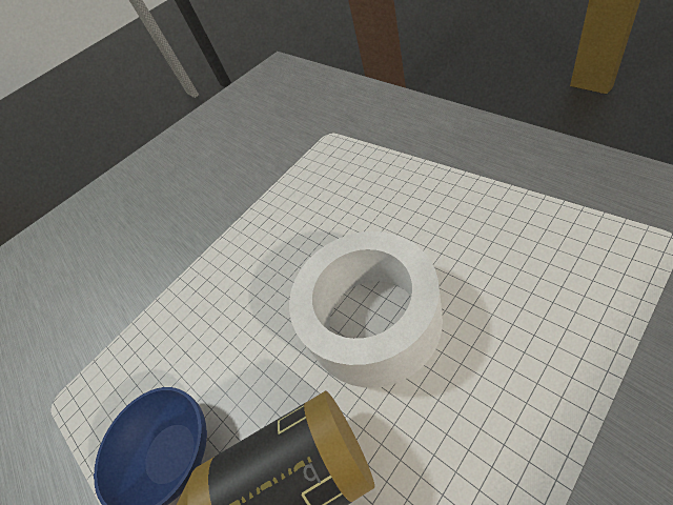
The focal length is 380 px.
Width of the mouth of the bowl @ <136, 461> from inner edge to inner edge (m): 0.080 meters
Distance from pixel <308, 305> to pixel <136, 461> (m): 0.181 meters
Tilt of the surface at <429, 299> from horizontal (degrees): 0°
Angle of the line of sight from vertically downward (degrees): 40°
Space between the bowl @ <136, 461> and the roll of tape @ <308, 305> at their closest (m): 0.091 meters
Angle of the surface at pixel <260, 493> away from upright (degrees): 71°
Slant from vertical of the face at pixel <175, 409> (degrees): 49°
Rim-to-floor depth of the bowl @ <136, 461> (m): 0.027 meters
